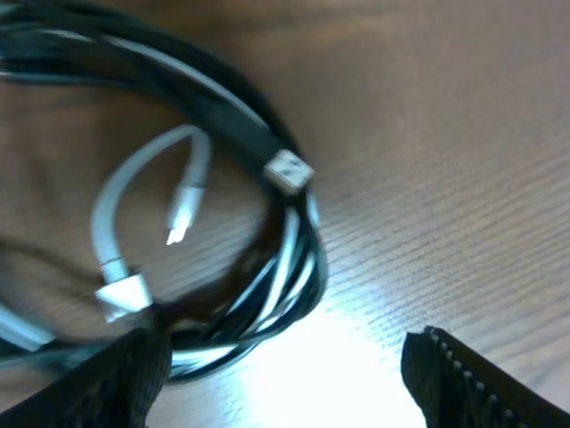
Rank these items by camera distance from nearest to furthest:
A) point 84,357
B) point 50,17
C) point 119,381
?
point 119,381, point 50,17, point 84,357

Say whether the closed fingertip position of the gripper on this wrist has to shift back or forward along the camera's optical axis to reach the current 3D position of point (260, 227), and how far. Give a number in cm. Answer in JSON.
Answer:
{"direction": "forward", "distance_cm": 6.7}

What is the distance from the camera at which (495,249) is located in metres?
0.18

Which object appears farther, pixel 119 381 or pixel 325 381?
pixel 325 381

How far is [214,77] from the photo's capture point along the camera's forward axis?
0.15 meters

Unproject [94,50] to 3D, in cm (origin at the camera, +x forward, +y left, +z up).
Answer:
(14.4, 7.1, 6.1)

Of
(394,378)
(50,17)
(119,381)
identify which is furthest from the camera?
(394,378)

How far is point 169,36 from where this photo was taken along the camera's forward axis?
0.479 ft

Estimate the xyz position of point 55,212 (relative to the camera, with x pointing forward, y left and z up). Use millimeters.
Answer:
(151, 90, 1)

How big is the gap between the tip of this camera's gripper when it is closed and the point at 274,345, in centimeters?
7.9

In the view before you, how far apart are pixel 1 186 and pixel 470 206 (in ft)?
0.64

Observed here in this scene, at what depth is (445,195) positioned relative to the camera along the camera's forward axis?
0.561 ft

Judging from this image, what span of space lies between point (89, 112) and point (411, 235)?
142 millimetres

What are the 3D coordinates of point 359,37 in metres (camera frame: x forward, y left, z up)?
(0.157, -0.030, 0.072)

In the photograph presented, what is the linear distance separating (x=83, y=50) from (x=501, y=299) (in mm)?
209

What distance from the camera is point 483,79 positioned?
0.545 ft

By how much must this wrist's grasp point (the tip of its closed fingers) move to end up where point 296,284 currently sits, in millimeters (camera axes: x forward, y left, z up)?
(68, -5, 4)

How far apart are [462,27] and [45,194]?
7.22 inches

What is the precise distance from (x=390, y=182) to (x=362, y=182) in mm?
12

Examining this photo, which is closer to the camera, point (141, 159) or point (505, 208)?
point (141, 159)

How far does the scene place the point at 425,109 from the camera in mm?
165

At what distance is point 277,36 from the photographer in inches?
6.02

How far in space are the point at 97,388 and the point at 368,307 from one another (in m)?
0.13

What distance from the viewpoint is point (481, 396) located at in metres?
0.07

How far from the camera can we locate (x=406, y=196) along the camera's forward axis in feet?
0.55

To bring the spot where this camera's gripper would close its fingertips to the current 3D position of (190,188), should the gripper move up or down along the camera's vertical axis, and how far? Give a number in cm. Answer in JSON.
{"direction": "up", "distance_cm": 4.4}

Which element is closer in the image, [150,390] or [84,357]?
[150,390]
